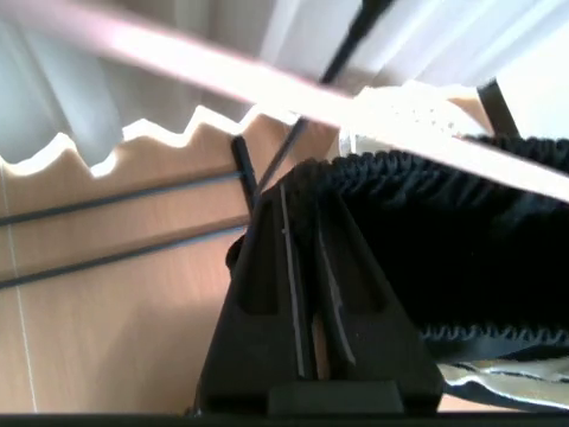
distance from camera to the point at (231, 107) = 118.1 cm
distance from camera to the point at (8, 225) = 102.7 cm
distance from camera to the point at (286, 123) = 136.7 cm
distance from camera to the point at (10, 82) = 82.9 cm
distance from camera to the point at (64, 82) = 78.8 cm
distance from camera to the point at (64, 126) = 99.1 cm
